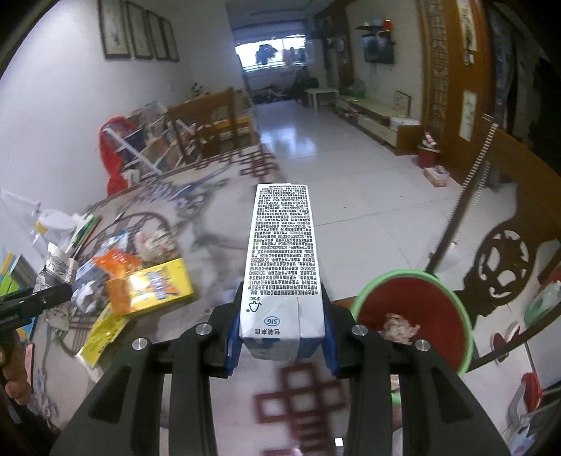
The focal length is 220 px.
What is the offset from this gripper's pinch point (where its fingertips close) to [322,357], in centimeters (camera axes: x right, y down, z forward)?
(4.6, 10.2, 8.8)

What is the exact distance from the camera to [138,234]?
327mm

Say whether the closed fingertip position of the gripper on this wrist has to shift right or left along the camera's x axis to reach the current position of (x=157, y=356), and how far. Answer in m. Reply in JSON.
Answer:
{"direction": "left", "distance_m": 0.048}

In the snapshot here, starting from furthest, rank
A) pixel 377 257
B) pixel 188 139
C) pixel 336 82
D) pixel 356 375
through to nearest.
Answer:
1. pixel 336 82
2. pixel 188 139
3. pixel 377 257
4. pixel 356 375

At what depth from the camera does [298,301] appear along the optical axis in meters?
0.09

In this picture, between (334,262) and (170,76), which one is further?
(170,76)

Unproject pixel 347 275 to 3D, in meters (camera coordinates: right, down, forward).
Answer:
(0.372, 0.218, 1.143)

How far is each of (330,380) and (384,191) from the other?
1742 millimetres

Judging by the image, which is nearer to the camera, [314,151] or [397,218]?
[397,218]

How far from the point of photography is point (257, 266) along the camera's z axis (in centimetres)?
10.6

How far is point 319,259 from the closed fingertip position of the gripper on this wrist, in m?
1.16

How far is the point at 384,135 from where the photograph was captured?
7.200ft

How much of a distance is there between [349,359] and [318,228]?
4.561 feet

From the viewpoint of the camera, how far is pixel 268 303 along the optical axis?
0.09 m

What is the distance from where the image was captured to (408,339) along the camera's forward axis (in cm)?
38.7

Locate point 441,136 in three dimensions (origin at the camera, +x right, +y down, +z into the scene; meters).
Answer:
(1.657, -1.026, 1.591)

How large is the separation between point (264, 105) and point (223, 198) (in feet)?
17.17

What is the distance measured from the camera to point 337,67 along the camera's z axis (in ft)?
10.41

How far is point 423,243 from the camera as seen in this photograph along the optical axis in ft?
3.95

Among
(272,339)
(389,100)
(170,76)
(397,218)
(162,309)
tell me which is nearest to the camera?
(272,339)

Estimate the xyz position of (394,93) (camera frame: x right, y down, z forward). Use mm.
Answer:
(1494, -1879, 2076)

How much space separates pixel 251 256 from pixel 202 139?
4.108 ft

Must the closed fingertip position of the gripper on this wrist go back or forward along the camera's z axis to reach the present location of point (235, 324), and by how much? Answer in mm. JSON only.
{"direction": "back", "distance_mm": 45}

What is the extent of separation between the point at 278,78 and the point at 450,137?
4.25 metres

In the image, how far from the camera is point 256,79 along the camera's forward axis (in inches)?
161.79

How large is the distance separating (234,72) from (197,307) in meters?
3.82
